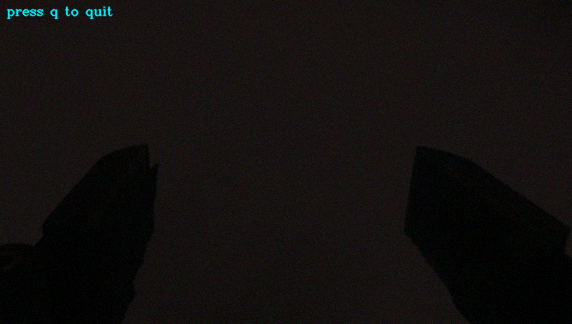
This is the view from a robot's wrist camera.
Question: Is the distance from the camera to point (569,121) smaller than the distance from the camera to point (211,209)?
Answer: no

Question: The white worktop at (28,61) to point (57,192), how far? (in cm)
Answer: around 9.2 centimeters

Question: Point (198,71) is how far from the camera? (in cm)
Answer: around 24.4 centimeters

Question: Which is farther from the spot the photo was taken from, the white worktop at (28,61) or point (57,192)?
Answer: the white worktop at (28,61)

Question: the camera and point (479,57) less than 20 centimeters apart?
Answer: no

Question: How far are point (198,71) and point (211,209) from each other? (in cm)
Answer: around 9.1 centimeters

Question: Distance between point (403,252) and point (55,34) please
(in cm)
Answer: around 23.0 centimeters

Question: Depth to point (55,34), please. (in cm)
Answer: around 24.1 centimeters

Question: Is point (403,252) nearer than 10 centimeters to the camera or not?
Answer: no

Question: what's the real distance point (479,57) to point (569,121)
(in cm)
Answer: around 6.5 centimeters

